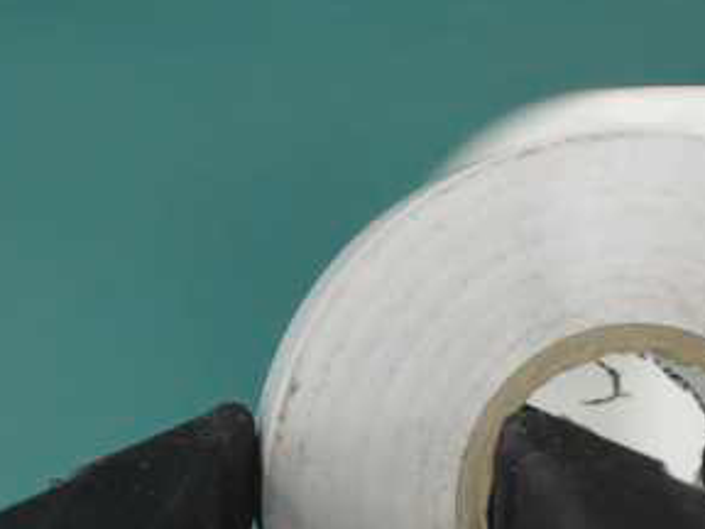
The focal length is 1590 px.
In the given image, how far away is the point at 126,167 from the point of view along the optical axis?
0.858 feet

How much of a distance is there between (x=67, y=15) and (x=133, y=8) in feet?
0.036

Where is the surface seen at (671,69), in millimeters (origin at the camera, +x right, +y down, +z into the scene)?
(54, -33, 270)

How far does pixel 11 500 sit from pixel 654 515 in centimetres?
15.4

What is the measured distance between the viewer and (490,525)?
14.8 centimetres

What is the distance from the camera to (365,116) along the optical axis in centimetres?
26.6

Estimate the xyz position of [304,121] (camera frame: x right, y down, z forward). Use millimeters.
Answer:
(-8, -23, 265)

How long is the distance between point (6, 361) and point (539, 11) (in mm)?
106

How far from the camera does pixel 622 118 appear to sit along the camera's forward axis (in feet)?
0.745

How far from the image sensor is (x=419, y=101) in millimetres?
267

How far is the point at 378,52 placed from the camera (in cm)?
26.9

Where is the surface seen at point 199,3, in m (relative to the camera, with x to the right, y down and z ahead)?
(-0.025, -0.043, 0.270)

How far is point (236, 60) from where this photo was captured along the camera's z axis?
26.8cm

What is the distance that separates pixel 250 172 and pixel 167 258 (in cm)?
2.0

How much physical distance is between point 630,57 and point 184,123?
0.075 metres

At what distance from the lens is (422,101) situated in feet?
0.876

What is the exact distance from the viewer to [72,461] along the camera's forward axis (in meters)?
0.249

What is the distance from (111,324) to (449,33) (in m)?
0.074
